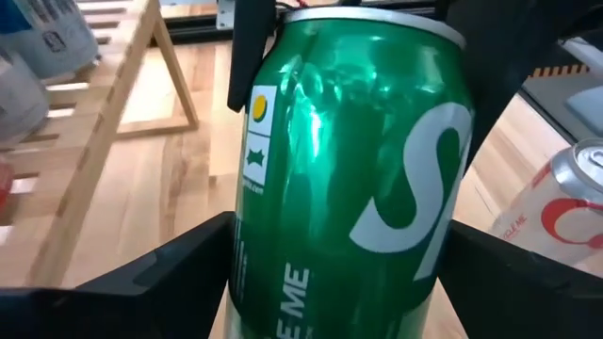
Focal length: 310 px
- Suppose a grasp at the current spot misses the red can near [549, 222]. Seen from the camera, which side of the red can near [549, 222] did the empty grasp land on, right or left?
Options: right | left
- left
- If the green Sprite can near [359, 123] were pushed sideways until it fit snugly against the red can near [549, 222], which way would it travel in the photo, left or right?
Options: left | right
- right
